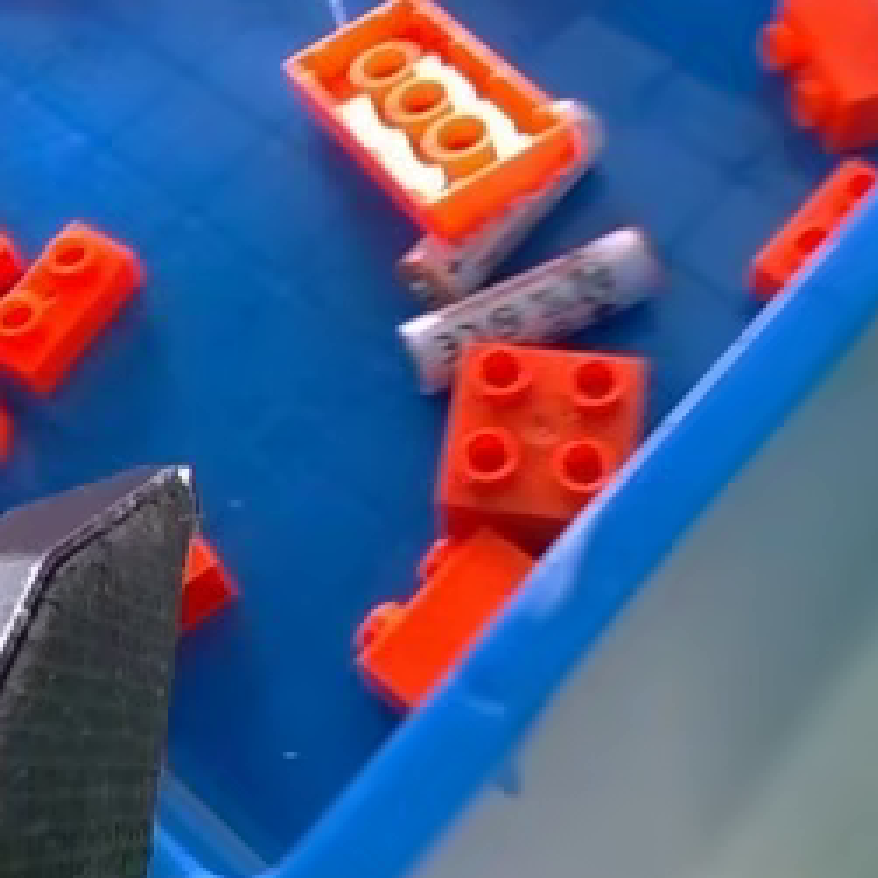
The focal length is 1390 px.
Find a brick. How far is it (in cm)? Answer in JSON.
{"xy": [540, 432], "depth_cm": 22.2}
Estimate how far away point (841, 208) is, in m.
0.242
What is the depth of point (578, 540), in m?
0.168
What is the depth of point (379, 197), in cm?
26.4
